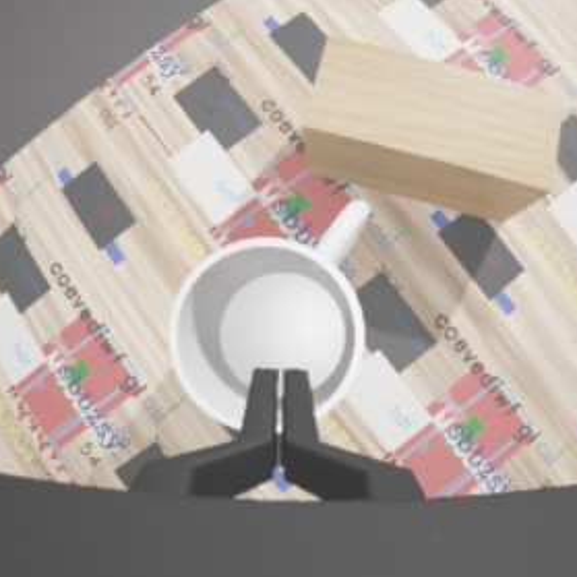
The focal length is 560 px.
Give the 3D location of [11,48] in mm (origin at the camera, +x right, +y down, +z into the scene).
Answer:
(-614, -516, 1050)

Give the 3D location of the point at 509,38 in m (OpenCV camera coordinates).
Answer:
(0.145, -0.162, 0.321)

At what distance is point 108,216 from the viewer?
326 mm

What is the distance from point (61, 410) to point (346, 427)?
170 mm

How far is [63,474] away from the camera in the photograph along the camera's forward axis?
31.5 centimetres

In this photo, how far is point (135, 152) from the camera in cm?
32.8

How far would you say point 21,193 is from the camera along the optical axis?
33.1 centimetres

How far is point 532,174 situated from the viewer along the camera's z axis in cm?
23.8

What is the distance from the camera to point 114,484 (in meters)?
0.31

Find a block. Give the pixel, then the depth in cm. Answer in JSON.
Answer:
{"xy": [431, 131], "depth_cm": 24.2}

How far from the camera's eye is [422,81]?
0.801 feet

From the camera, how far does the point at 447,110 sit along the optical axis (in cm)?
24.2

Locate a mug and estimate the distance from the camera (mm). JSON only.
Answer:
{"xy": [269, 319], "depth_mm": 311}
